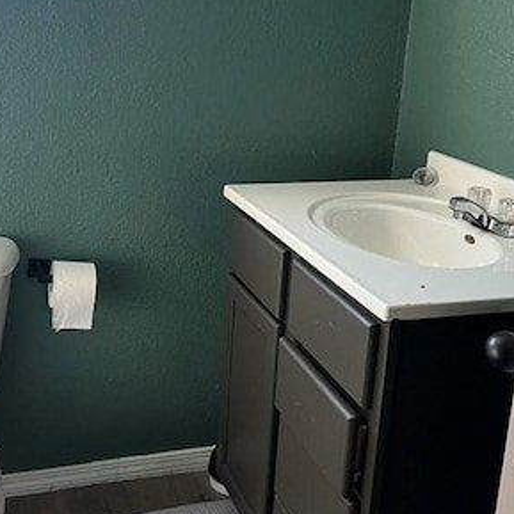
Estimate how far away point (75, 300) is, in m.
1.880
